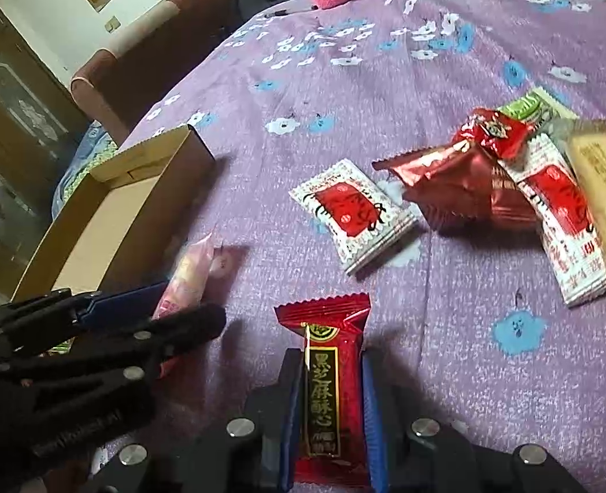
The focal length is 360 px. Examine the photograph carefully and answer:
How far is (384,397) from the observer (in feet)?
0.301

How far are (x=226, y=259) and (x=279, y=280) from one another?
0.045 m

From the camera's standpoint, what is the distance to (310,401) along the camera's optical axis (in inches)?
4.26

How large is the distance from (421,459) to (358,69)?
0.284 meters

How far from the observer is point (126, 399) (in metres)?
0.094

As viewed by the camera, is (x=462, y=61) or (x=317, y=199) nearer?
(x=317, y=199)

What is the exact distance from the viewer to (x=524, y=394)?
0.314 ft

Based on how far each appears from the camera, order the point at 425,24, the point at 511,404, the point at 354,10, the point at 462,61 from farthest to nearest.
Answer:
the point at 354,10
the point at 425,24
the point at 462,61
the point at 511,404

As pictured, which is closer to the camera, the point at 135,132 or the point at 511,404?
the point at 511,404

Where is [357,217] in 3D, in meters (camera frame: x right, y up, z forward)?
(0.025, 0.014, 0.164)

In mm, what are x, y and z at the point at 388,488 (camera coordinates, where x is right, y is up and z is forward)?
(18, -52, 62)

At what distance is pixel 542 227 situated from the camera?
0.114m

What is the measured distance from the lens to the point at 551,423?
0.085 metres

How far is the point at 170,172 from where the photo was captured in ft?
0.815

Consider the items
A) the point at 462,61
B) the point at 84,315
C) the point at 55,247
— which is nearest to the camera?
the point at 84,315

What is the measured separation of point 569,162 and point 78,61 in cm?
349.3

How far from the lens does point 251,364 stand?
0.516 ft

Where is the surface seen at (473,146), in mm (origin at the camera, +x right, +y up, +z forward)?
(69, 42, 130)

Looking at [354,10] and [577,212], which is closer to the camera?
[577,212]

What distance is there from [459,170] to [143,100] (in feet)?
4.936

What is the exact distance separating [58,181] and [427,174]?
11.502 feet

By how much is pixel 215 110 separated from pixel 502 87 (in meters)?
0.288

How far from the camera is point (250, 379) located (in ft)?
0.501
